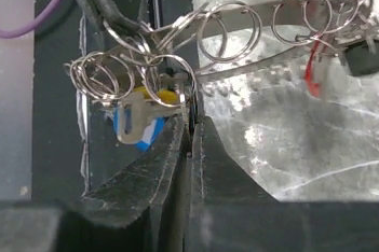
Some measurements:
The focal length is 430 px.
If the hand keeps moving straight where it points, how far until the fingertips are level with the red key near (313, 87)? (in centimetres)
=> 9.7cm
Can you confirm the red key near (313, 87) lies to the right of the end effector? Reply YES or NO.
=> YES
